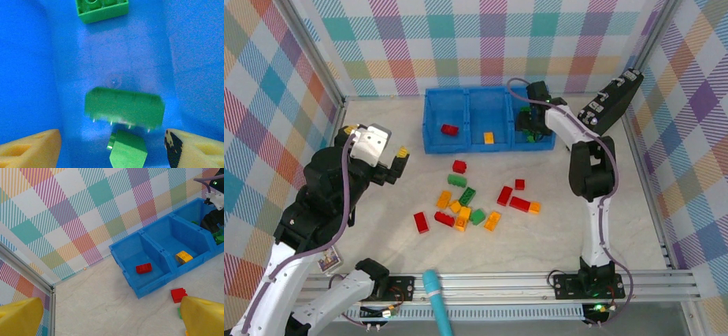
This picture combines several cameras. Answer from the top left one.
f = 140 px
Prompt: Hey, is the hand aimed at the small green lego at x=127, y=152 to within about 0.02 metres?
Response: no

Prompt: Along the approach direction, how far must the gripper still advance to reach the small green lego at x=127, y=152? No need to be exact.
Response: 1 centimetre

